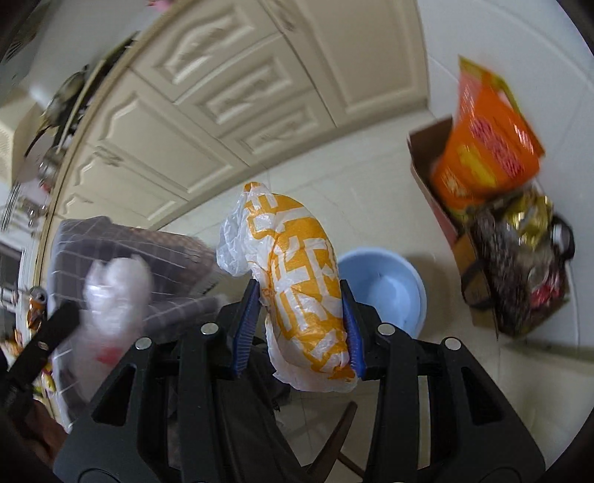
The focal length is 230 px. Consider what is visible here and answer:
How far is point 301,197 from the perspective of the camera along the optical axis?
2.947ft

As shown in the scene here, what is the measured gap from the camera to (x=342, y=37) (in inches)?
18.75

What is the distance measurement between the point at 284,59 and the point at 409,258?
71.5 centimetres

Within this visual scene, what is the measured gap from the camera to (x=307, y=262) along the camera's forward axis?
0.113 meters

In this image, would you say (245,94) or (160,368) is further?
(245,94)

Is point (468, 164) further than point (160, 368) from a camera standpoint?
Yes

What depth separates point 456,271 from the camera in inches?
22.71

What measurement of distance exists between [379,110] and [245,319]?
0.902 m

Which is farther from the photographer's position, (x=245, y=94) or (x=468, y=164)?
(x=245, y=94)

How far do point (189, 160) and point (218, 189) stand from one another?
9.76 inches

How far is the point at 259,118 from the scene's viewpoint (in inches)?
28.74

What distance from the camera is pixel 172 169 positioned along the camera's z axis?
0.863 metres

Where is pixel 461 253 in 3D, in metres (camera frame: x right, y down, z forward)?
(0.438, 0.064, 0.503)

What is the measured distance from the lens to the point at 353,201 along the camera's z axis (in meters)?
0.800

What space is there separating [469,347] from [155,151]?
1298 mm

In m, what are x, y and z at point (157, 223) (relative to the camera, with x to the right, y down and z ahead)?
(-0.873, -0.040, 1.225)

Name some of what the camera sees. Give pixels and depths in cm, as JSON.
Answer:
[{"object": "orange packet", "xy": [486, 149], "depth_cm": 36.7}, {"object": "cardboard box", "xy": [438, 208], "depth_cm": 52.7}, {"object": "light blue bin", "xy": [386, 294], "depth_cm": 60.3}]

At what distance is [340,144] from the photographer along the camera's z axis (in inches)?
35.41
